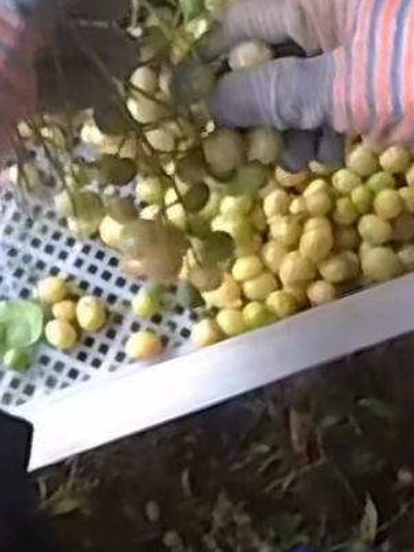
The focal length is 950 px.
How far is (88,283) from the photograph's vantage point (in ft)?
1.585

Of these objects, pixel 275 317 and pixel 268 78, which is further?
pixel 275 317

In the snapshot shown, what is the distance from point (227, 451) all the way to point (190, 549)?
0.247ft

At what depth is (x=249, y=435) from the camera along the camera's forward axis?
0.733m

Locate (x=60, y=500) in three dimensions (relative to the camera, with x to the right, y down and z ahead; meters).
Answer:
(-0.110, 0.169, 0.735)

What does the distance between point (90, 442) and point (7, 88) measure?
0.195 metres

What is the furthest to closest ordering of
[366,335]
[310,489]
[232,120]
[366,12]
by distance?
[310,489]
[366,335]
[232,120]
[366,12]

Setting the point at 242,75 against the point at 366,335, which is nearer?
the point at 242,75

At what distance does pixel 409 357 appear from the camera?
75.8cm

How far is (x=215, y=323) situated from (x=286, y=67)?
0.530ft

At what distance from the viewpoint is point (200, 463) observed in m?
0.723

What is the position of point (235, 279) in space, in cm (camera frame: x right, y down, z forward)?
(1.4, 0.1, 46.3)

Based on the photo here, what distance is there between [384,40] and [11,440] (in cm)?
18.2

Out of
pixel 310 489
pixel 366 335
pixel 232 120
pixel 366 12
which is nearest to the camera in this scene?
pixel 366 12

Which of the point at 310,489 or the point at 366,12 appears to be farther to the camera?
the point at 310,489

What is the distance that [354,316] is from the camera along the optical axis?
1.426 ft

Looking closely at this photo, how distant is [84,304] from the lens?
1.539ft

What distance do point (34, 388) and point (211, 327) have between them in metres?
0.091

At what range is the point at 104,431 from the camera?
1.408 ft

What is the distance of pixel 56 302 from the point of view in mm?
469

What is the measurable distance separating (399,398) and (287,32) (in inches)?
18.20

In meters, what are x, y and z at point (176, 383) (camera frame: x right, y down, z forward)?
(-0.013, 0.049, 0.440)

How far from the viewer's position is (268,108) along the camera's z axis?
341 millimetres
